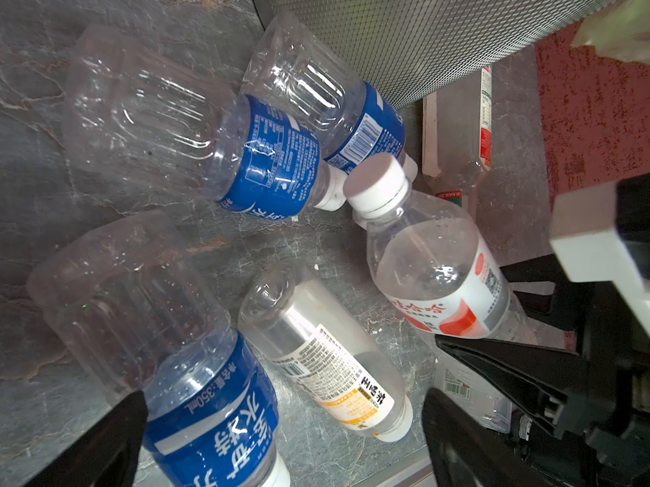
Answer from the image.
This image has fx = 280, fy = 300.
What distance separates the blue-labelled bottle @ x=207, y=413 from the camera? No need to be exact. Its depth is about 12 centimetres.
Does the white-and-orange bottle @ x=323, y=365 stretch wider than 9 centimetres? no
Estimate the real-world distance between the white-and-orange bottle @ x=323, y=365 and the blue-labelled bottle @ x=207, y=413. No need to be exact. Around 7 centimetres, point to point.
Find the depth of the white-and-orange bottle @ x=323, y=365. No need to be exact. Maybe 17 centimetres.
